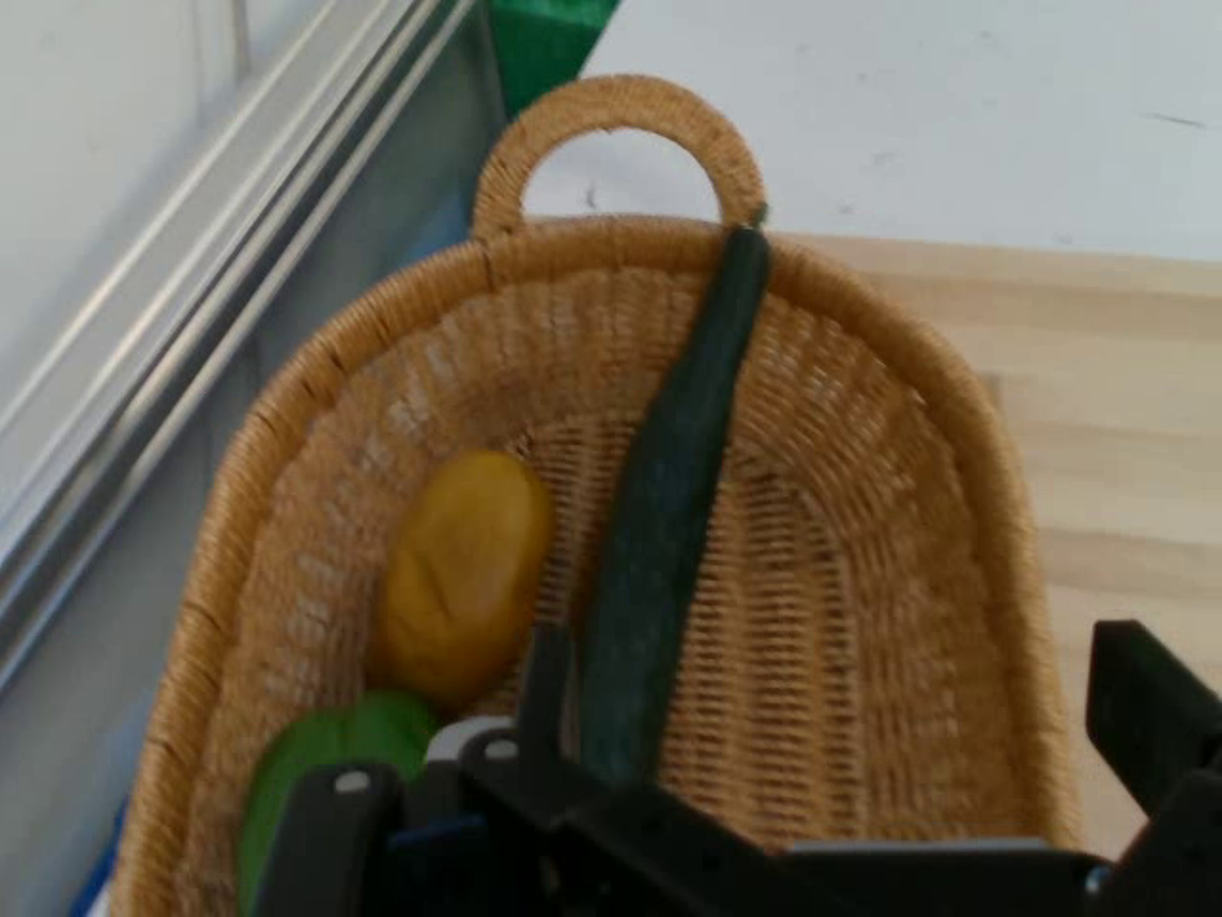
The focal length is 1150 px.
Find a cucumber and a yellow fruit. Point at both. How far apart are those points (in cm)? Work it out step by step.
Cucumber: pixel (673, 467), depth ≈ 37.6 cm
Yellow fruit: pixel (455, 600), depth ≈ 37.2 cm
Difference across the image ≈ 8.3 cm
Depth difference = 37.6 − 37.2 = 0.4 cm
Distance = √(difference across the image² + depth difference²) = √(8.3² + 0.4²) = 8.3 cm
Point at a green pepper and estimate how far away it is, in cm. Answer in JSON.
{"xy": [388, 726], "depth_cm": 34.7}
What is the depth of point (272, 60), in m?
0.669
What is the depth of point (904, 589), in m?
0.406
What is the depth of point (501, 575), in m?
0.375
